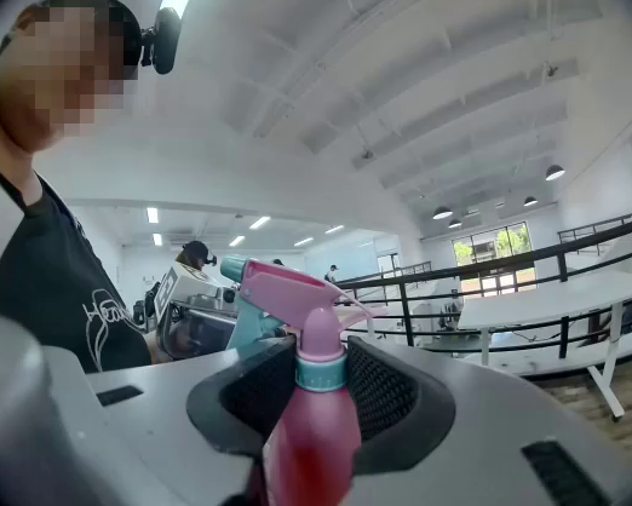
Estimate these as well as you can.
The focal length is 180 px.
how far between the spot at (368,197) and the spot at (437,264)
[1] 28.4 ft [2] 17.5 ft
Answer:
[2] 17.5 ft
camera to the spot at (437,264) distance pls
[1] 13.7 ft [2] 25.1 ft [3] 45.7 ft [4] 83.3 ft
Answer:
[2] 25.1 ft
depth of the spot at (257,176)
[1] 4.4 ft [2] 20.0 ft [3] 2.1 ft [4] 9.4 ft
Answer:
[4] 9.4 ft
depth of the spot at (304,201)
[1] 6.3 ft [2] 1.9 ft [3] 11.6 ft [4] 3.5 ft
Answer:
[3] 11.6 ft
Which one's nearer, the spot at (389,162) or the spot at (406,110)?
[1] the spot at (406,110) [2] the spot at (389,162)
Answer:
[1] the spot at (406,110)
